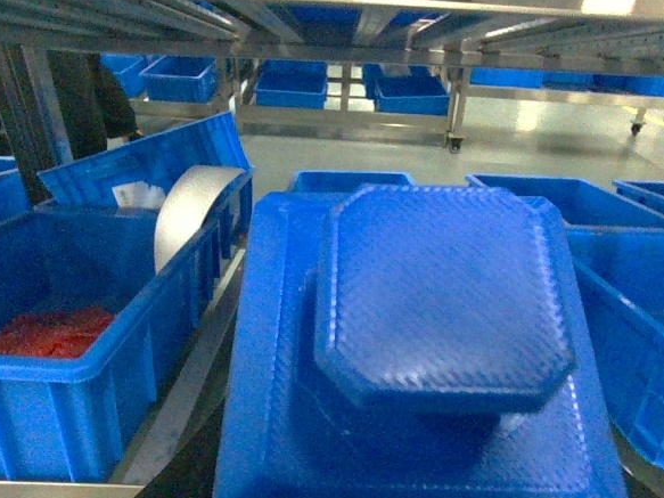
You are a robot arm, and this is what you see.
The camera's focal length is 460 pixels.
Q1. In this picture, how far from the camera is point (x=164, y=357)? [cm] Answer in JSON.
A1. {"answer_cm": 62.5}

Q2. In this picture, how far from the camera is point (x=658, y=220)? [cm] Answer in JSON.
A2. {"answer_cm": 95.9}

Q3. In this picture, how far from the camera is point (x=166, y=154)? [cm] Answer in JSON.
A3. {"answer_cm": 89.0}

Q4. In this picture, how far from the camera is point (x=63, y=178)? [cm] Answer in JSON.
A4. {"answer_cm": 89.4}

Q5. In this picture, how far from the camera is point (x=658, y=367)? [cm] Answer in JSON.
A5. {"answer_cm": 51.3}

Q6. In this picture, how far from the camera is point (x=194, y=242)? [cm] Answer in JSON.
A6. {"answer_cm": 74.1}

